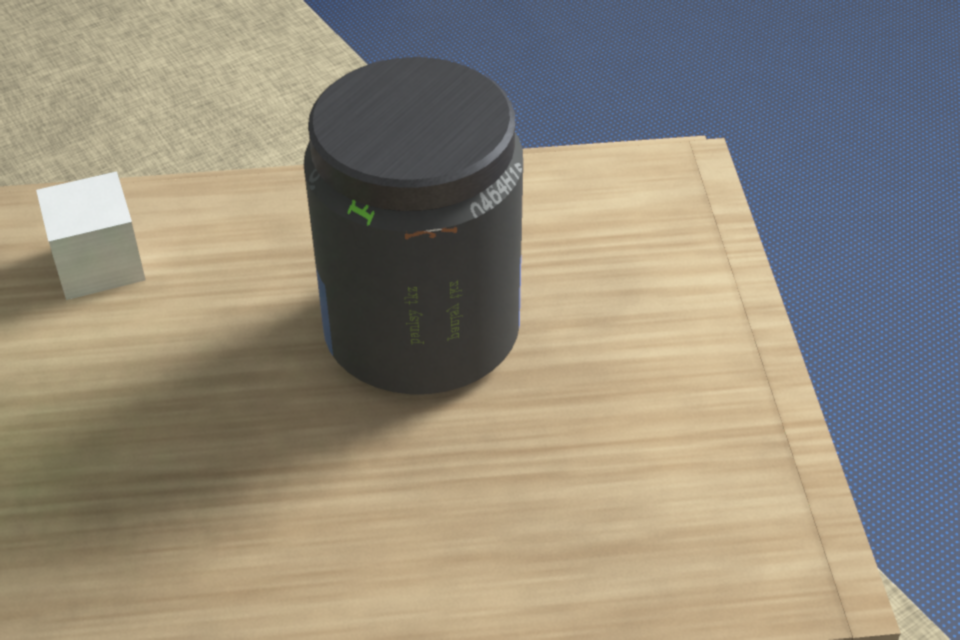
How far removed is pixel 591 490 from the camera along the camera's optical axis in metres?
0.55

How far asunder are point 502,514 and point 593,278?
0.14 meters

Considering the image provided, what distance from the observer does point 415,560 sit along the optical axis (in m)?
0.53

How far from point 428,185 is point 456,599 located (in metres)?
0.15

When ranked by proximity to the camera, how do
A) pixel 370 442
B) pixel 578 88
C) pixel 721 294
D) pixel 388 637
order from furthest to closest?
pixel 578 88
pixel 721 294
pixel 370 442
pixel 388 637

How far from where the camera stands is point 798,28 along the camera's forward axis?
2.71m

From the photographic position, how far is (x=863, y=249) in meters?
2.29

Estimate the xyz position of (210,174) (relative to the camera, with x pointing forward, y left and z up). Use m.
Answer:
(0.685, 0.129, 0.070)

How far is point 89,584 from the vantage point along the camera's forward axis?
1.721ft

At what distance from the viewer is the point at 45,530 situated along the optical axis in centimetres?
54.1

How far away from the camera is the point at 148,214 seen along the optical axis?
2.183 ft

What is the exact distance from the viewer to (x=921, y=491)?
6.417ft

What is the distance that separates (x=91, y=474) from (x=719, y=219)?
0.30 metres

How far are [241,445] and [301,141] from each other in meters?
0.65

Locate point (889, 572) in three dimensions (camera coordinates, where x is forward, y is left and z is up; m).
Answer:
(1.865, -0.533, -0.329)

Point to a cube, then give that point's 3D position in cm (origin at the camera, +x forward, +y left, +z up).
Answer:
(91, 235), at (60.7, 16.5, 3.6)

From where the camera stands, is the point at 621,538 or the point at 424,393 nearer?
the point at 621,538

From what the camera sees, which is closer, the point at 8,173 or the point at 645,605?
the point at 645,605
